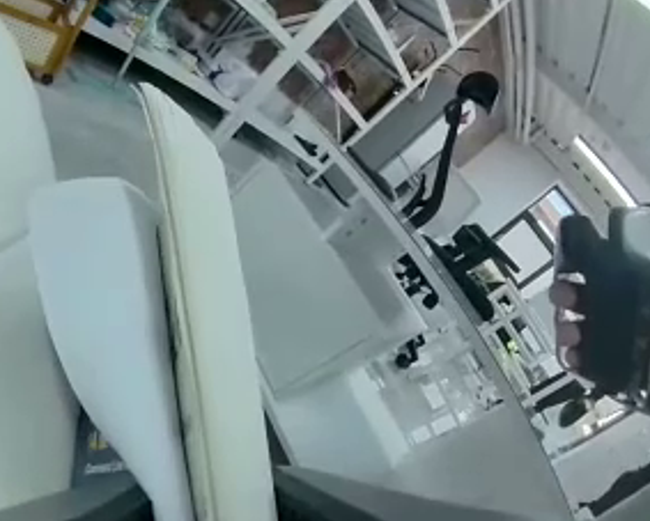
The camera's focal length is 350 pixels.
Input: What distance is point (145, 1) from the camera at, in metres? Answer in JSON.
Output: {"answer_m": 1.4}
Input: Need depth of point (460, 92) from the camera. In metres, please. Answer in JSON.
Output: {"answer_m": 1.6}
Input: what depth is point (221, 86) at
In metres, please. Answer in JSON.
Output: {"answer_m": 1.6}
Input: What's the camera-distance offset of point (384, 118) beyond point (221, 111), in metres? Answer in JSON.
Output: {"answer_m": 1.2}
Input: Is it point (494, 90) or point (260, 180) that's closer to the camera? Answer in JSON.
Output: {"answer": "point (260, 180)"}
